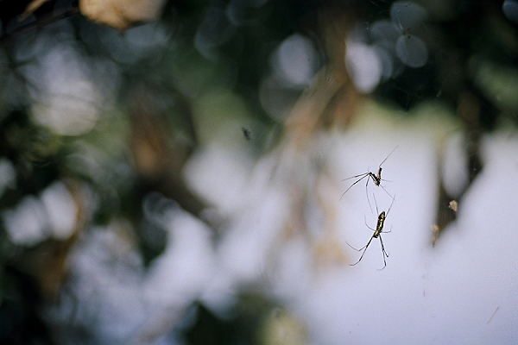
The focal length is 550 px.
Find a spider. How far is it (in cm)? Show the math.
Location: (375, 235)
Edge pixels: (354, 265), (393, 197)
Size in the image = sqrt((393 - 354)^2 + (265 - 197)^2) = 78 px
True size ≈ 8.0 cm
Depth = focal length * true size / size in the image = 550 * 8.0 / 78 = 56.4 cm
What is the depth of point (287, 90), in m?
0.670
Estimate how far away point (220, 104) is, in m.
0.692
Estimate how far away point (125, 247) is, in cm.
73.0
